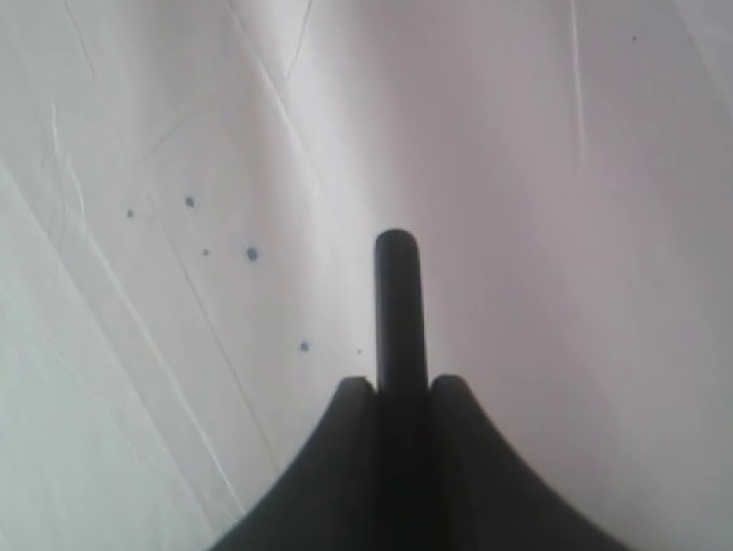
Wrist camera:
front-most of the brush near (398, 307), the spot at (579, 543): The spot at (579, 543).
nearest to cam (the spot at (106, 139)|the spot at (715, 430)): The spot at (715, 430).
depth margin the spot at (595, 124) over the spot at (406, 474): 10.6 in.
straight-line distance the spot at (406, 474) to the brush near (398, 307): 1.1 in.
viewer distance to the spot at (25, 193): 23.6 in.
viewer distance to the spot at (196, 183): 20.5 in.
